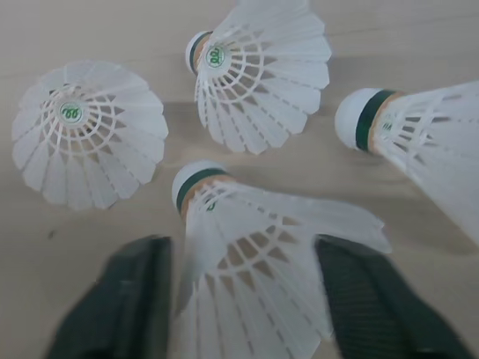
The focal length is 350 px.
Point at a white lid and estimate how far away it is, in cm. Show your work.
Location: (348, 113)
Opposite edges: (342, 141), (363, 89)
Span in the image = sqrt((363 - 342)^2 + (141 - 89)^2) = 56 px
True span ≈ 2.3 cm
Distance = focal length * true span / span in the image = 350 * 2.3 / 56 = 14.4 cm
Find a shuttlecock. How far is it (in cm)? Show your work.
Location: (90, 128)
Opposite edges: (17, 114), (162, 156)
Span in the image = sqrt((162 - 17)^2 + (156 - 114)^2) = 151 px
True span ≈ 6.6 cm
Distance = focal length * true span / span in the image = 350 * 6.6 / 151 = 15.3 cm
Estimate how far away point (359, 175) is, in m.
0.148
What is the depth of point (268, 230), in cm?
11.3
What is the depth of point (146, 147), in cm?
16.3
